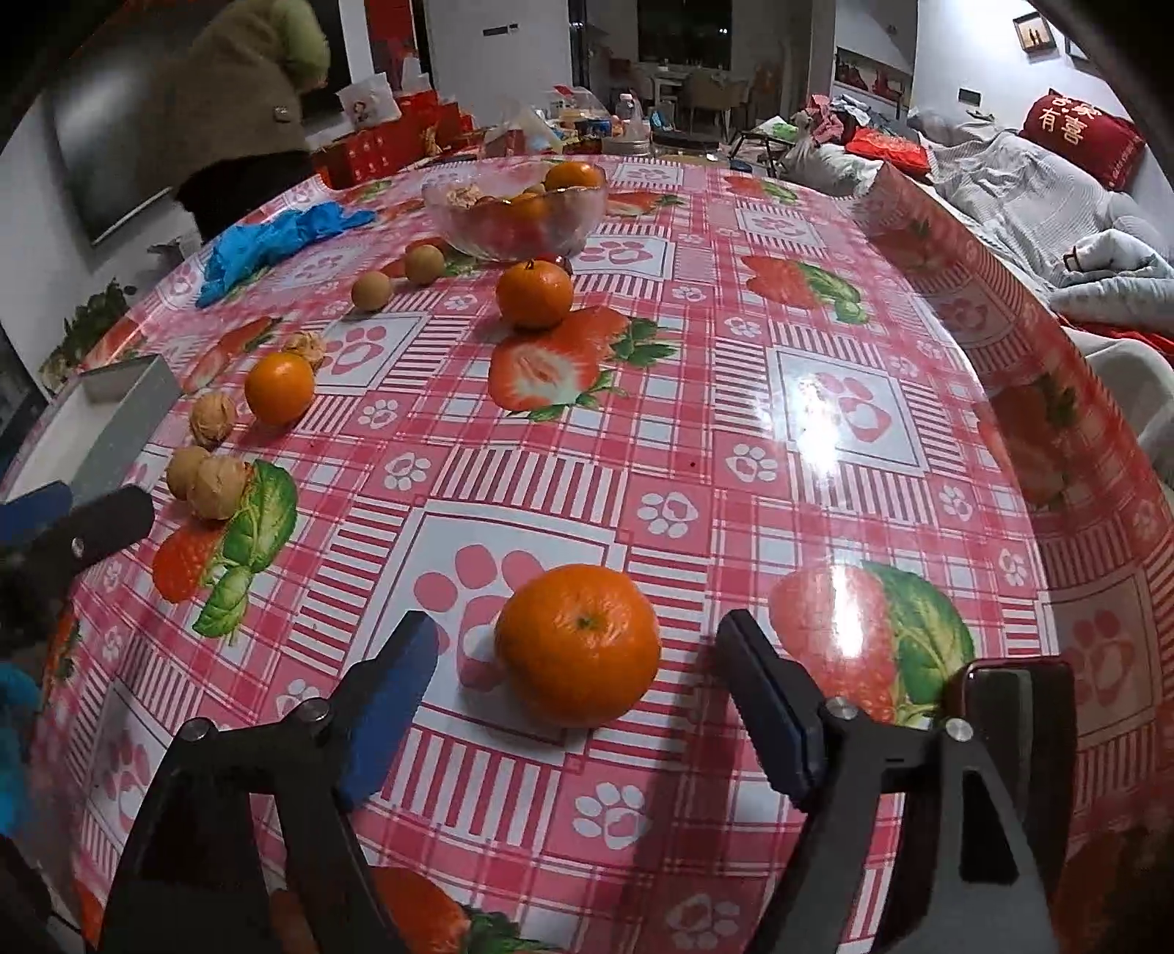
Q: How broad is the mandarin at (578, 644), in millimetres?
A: 36 millimetres
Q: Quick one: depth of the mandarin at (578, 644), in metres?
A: 0.090 metres
